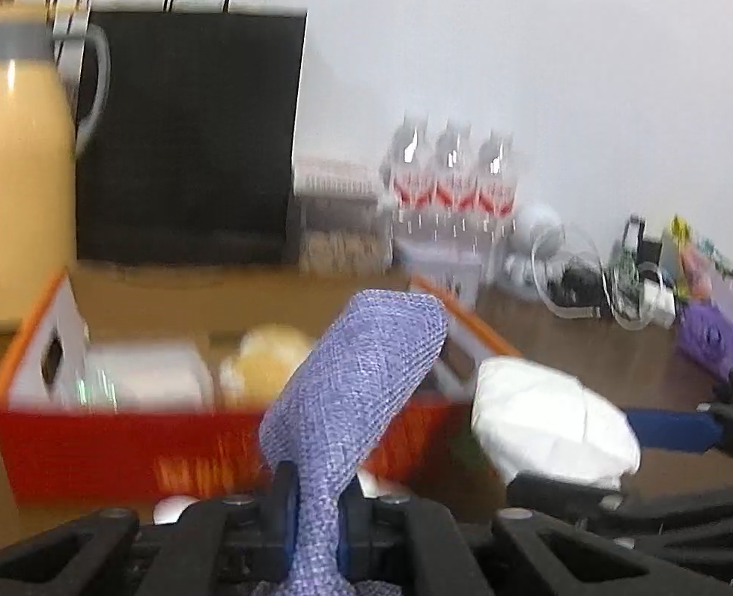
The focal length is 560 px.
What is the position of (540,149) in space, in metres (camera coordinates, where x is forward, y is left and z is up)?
(0.788, -0.261, 0.223)

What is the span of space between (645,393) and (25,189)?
639mm

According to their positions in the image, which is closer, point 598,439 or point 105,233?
point 598,439

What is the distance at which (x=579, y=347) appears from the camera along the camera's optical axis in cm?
62.8

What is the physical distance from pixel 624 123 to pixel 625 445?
2.407ft

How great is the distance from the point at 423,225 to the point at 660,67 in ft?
1.670

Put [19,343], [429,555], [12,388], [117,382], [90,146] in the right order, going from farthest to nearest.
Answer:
[90,146]
[117,382]
[19,343]
[12,388]
[429,555]

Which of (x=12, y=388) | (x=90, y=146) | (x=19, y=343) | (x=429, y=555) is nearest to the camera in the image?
(x=429, y=555)

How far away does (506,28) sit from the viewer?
2.352 ft

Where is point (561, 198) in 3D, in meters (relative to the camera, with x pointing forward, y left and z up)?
(0.823, -0.303, 0.156)

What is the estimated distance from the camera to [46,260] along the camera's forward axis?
1.541ft

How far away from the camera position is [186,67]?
1.844 feet

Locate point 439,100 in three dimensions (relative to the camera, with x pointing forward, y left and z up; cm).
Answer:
(73.7, -10.4, 27.3)

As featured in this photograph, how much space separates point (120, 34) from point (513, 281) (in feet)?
2.025

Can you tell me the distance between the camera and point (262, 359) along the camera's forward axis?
0.346 m

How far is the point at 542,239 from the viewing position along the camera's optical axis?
75.1cm

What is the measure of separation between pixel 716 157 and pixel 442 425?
87.1cm

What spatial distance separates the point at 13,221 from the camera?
1.421ft

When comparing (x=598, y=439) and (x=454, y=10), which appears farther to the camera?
(x=454, y=10)

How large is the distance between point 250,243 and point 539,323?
369mm

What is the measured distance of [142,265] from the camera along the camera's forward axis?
2.012 ft

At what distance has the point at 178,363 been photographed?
0.366 meters

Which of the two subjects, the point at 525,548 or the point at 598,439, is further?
the point at 598,439
